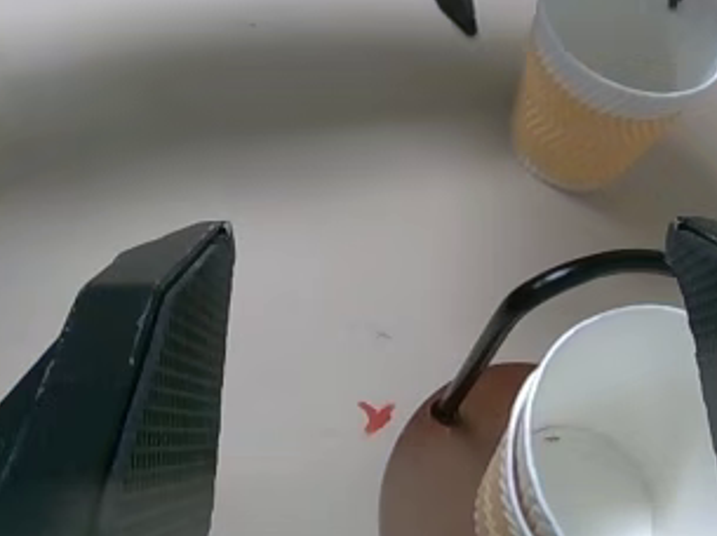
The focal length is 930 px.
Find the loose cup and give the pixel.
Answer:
(621, 67)

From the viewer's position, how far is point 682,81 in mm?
325

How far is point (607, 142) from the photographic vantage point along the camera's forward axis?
1.103ft

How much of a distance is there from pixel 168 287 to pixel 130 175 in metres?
0.296

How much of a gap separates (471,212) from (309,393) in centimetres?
9.7

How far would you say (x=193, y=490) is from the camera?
82 mm

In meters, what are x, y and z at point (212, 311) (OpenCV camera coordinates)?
(-0.014, 0.004, 0.093)

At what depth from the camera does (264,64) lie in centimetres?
38.9

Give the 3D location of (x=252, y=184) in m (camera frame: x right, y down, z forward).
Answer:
(-0.042, -0.033, 0.367)

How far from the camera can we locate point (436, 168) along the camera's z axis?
0.376 m

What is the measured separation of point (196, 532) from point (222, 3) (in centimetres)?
35.0

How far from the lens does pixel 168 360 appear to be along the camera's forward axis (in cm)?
7.6

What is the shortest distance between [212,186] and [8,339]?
0.094 m

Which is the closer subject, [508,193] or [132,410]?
[132,410]

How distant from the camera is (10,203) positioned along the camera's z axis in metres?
0.356

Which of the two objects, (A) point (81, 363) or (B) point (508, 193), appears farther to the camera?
(B) point (508, 193)

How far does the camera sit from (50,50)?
0.385m
